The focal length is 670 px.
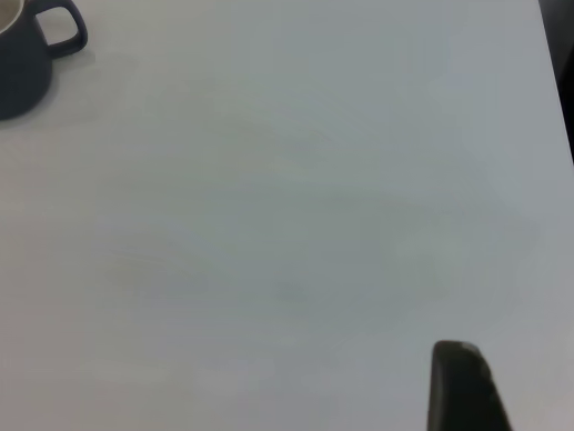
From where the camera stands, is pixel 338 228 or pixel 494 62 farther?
pixel 494 62

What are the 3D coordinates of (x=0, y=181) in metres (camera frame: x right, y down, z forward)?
(-0.221, -0.026, 0.532)

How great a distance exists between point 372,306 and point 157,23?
1.082 feet

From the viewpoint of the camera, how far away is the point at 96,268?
50.0 centimetres

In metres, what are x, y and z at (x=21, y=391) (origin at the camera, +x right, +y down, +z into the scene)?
(-0.174, 0.115, 0.453)

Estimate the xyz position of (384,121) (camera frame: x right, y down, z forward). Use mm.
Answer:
(85, -82, 587)

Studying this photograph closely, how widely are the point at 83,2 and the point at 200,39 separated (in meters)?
0.115

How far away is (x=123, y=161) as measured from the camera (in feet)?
1.797

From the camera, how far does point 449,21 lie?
25.75 inches

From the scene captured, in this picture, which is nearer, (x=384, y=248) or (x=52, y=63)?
(x=384, y=248)

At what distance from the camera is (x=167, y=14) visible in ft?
2.074

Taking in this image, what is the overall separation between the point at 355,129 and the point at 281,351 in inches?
8.23

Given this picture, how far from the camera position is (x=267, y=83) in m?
0.599

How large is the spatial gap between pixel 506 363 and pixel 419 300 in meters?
0.075

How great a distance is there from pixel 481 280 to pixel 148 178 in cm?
27.2

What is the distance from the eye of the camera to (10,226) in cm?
51.3

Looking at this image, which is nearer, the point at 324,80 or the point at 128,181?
the point at 128,181

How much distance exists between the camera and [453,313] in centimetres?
50.1

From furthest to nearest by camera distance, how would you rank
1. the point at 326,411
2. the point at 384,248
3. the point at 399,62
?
1. the point at 399,62
2. the point at 384,248
3. the point at 326,411

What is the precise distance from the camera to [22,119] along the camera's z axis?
22.11 inches

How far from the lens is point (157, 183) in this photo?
1.771 feet

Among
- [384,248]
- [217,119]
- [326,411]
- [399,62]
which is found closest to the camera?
[326,411]

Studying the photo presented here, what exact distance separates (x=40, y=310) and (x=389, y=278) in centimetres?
25.2
